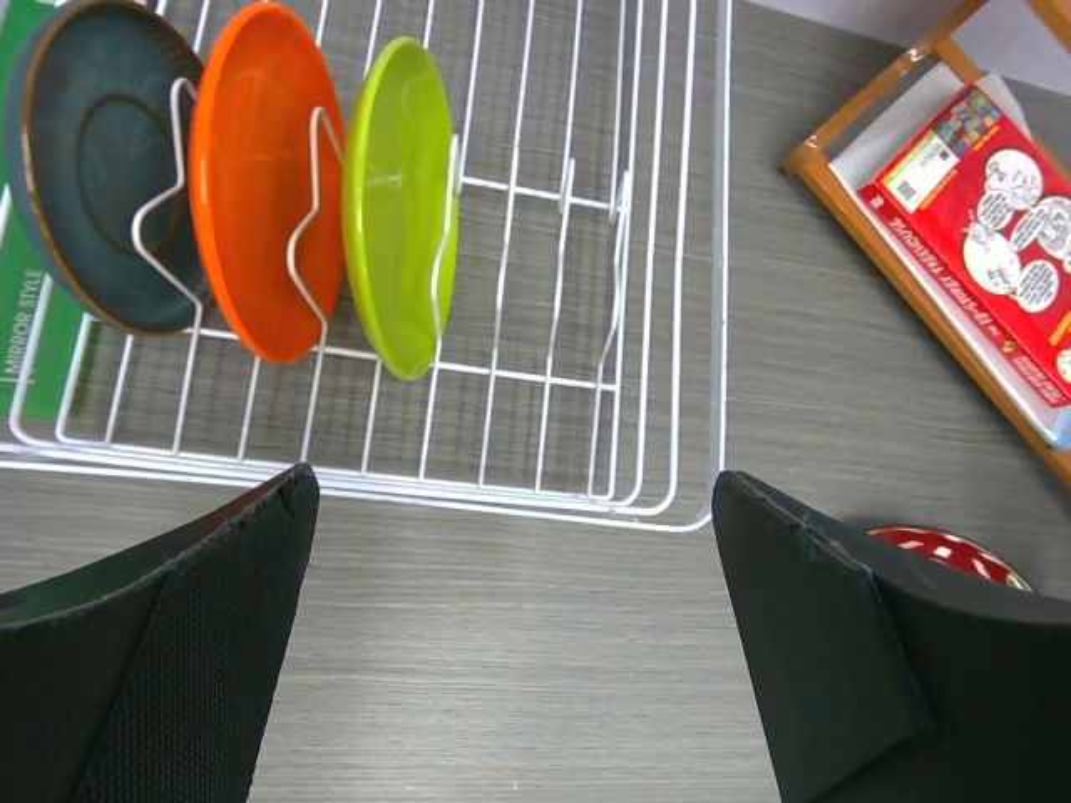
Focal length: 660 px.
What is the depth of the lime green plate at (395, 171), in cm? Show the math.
True size ≈ 13.6 cm
Edges: (399, 39), (399, 377)
Size in pixels = 377 - 39 = 338 px
Distance from the camera = focal length × true size / size in pixels = 660 × 13.6 / 338 = 26.6 cm
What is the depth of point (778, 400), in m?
0.416
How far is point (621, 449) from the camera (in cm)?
38.6
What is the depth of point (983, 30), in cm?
46.7
